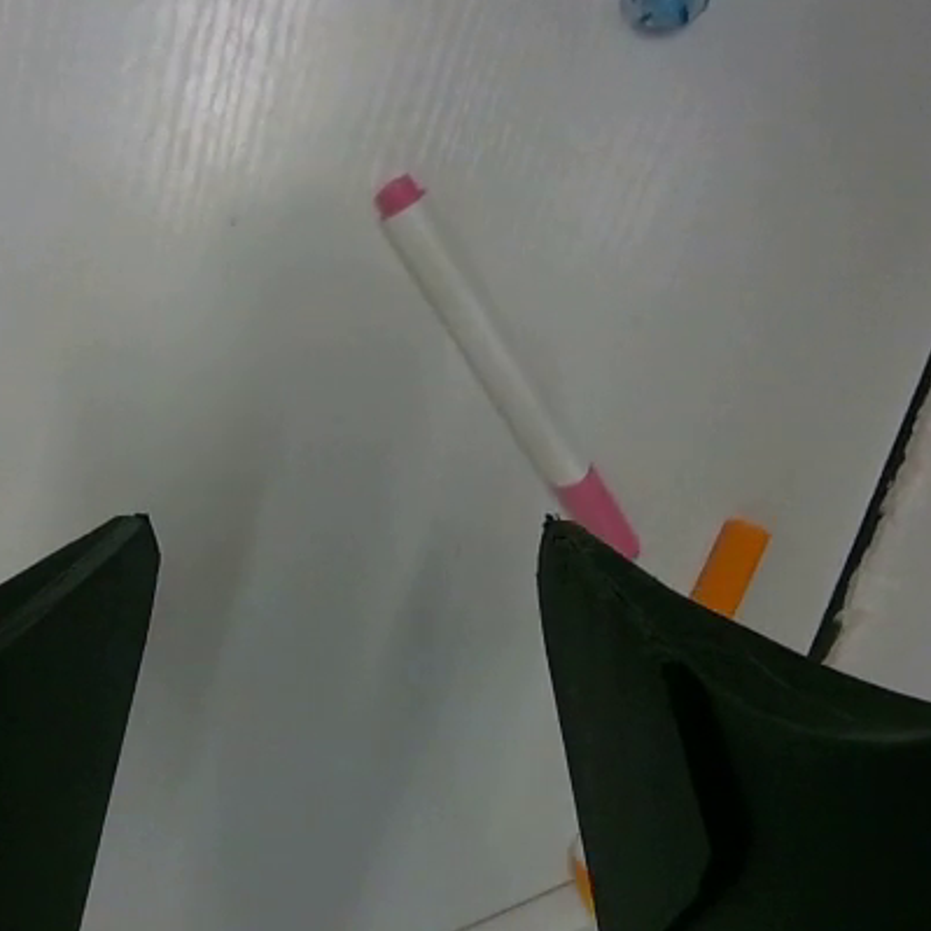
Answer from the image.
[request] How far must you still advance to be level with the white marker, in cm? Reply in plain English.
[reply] About 10.7 centimeters.
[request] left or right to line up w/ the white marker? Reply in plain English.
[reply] Right, that's it.
